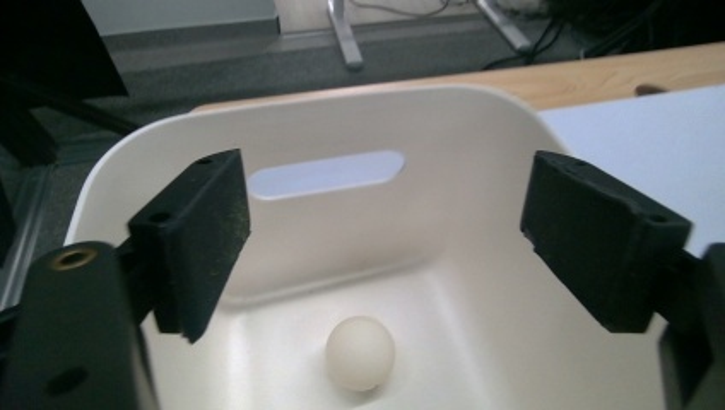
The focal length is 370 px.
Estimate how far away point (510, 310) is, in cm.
21.6
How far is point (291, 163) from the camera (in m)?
0.183
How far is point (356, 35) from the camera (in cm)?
169.9
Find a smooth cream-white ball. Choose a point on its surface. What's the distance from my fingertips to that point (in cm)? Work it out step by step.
Where the fingertips would meet: pixel (378, 188), depth ≈ 10.8 cm
Smooth cream-white ball: pixel (361, 345), depth ≈ 22.6 cm
Forward = object depth − fingertip depth = 22.6 − 10.8 = 11.8 cm
Right of the fingertips ≈ -0.5 cm
Down from the fingertips ≈ 9.1 cm
Straight-line distance = √(forward² + right² + down²) = √(11.8² + (-0.5)² + 9.1²) = 14.9 cm
